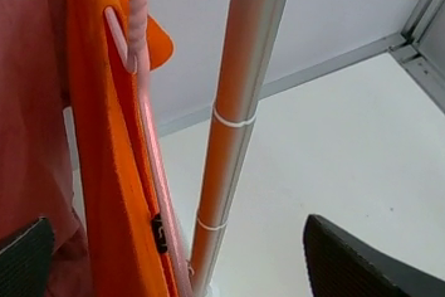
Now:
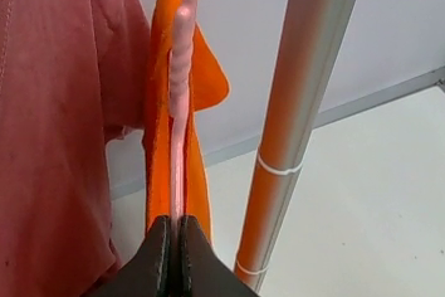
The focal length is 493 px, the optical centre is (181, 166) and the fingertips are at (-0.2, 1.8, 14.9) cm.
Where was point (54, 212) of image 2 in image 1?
[14, 174]
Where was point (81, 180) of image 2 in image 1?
[40, 144]
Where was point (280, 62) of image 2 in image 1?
[233, 6]
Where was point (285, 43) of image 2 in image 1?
out of view
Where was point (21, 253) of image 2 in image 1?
out of view
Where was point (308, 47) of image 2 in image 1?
out of view
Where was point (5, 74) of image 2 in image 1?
out of view
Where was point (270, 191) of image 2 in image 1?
[227, 145]
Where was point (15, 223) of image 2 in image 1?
out of view
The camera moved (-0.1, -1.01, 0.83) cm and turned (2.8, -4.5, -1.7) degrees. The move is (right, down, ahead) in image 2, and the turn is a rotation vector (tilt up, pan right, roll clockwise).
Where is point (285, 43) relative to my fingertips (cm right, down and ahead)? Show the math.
Same point in image 1: out of view, so can't triangulate
Estimated depth ≈ 16.9 cm
Right of the camera = (x − centre x) × depth / focal length = (285 − 181) × 16.9 / 493 = 3.6 cm
Down from the camera = (y − centre y) × depth / focal length = (43 − 166) × 16.9 / 493 = -4.2 cm
Offset = (right, down, depth) − fingertips = (3.6, -4.2, 16.9) − (-0.2, 1.8, 14.9) = (3.8, -6.0, 2.0) cm
If I closed now, would that point be between the fingertips? no
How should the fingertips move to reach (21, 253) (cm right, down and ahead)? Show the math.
Same point in image 1: out of view, so can't triangulate
Estimated depth ≈ 27.2 cm
Right of the camera = (x − centre x) × depth / focal length = (21 − 181) × 27.2 / 493 = -8.8 cm
Down from the camera = (y − centre y) × depth / focal length = (253 − 166) × 27.2 / 493 = 4.8 cm
Offset = (right, down, depth) − fingertips = (-8.8, 4.8, 27.2) − (-0.2, 1.8, 14.9) = (-8.6, 3.0, 12.3) cm
If I closed now, would that point be between the fingertips? no
